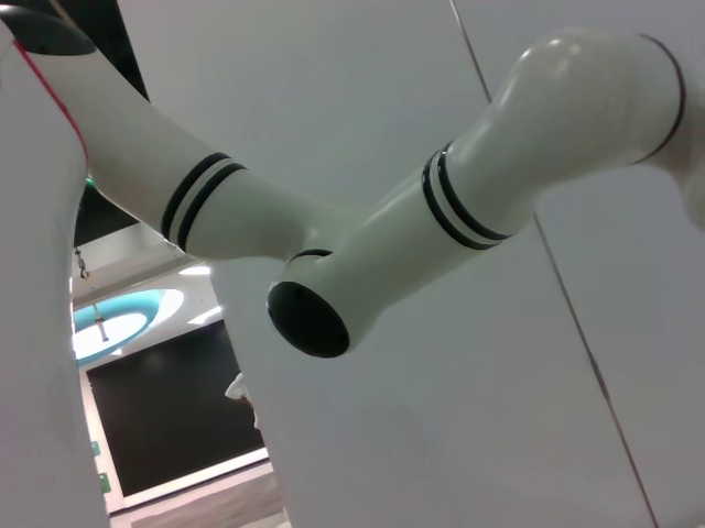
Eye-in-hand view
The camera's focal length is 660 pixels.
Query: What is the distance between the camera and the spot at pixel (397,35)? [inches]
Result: 33.1
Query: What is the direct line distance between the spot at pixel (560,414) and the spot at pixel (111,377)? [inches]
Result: 196.5
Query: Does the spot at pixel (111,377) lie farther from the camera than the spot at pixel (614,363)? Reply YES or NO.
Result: YES
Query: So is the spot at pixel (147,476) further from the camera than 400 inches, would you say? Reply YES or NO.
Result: NO
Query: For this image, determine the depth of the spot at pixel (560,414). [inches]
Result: 31.8
